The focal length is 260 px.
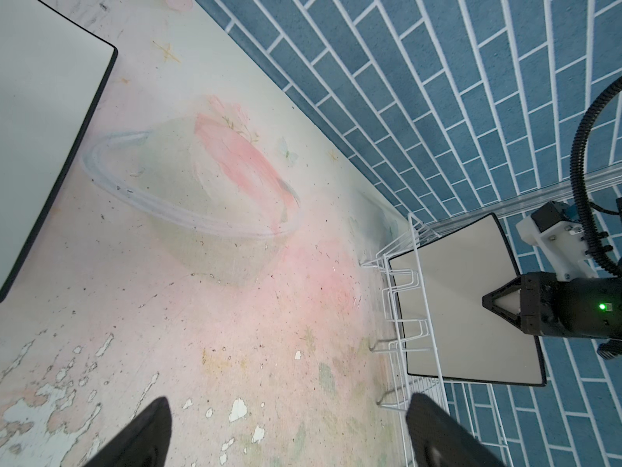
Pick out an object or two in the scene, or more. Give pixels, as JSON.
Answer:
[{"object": "clear upturned bowl", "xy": [191, 191]}]

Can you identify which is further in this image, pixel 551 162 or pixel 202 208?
pixel 551 162

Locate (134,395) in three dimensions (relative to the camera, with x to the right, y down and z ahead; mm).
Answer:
(-137, 117, 182)

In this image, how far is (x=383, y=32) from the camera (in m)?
0.43

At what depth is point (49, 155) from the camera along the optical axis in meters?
0.19

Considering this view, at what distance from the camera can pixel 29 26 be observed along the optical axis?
0.20 m

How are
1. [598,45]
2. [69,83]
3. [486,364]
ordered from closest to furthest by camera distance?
[69,83] < [486,364] < [598,45]

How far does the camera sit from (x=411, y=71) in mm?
482

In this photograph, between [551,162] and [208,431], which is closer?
[208,431]

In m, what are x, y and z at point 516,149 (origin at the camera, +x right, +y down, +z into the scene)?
(0.444, -0.168, 0.630)

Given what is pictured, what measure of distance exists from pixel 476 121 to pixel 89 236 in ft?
2.16

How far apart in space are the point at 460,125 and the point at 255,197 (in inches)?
18.41

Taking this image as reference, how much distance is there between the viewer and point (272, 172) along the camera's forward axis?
0.39 m

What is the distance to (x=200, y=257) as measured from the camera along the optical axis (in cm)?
25.9

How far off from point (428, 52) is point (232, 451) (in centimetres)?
57.4

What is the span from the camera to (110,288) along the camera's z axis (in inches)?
7.56

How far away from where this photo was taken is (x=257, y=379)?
270mm

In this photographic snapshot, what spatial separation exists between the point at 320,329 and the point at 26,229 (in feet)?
1.06
